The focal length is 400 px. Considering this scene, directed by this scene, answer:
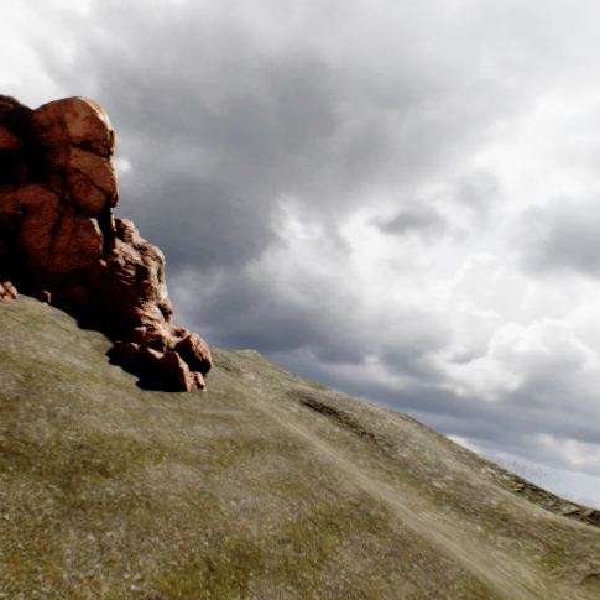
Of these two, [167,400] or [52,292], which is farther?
[52,292]

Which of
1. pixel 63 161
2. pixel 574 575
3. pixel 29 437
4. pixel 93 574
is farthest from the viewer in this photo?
pixel 574 575

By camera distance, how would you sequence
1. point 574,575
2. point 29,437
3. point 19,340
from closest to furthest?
1. point 29,437
2. point 19,340
3. point 574,575

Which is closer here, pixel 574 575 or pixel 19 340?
pixel 19 340

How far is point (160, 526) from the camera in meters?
7.25

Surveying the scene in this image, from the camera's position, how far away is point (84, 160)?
49.6 ft

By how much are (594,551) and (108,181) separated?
3047cm

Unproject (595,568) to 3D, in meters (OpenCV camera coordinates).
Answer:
(15.03, 13.54, 20.34)

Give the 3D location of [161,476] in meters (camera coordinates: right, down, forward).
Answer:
(-2.79, 3.57, 8.47)

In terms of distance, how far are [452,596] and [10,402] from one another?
388 inches

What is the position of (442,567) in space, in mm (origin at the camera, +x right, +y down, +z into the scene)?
(3287, 6086, 9361)

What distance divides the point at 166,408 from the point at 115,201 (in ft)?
30.7

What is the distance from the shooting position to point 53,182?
1480 cm

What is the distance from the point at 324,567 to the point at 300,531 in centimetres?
91

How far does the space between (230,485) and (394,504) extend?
647cm

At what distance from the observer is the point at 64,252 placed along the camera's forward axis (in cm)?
1515

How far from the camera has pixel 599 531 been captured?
82.4 ft

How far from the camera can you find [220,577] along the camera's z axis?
689 centimetres

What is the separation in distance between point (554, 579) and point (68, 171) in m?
27.5

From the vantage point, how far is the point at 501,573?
50.5ft

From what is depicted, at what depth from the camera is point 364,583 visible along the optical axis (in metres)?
8.09

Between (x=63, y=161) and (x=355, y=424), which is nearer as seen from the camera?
(x=63, y=161)

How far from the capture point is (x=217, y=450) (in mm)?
10568
